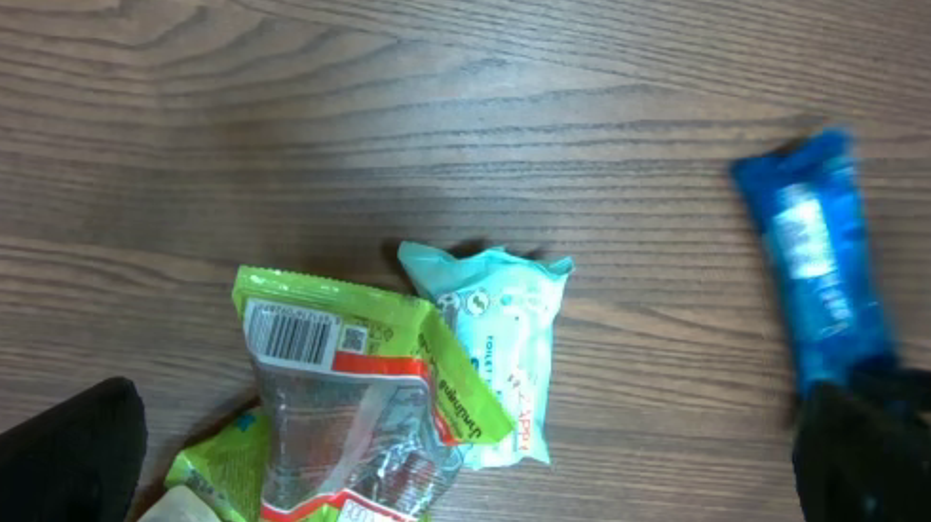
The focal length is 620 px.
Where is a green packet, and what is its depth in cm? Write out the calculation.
Pixel: (375, 395)
Endpoints: (263, 402), (496, 402)
Size in pixels = 496 − 263 = 233 px
Actual size ≈ 9.4 cm
Depth = focal length × actual size ÷ size in pixels = 620 × 9.4 ÷ 233 = 25.0 cm
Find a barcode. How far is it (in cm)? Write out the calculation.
Pixel: (291, 335)
Endpoints: (249, 329), (335, 344)
Size in pixels = √((335 − 249)² + (344 − 329)²) = 87 px
Actual size ≈ 3.4 cm
Depth = focal length × actual size ÷ size in pixels = 620 × 3.4 ÷ 87 = 24.2 cm
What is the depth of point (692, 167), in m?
0.337
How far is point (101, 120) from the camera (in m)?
0.292
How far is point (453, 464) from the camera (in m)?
0.279
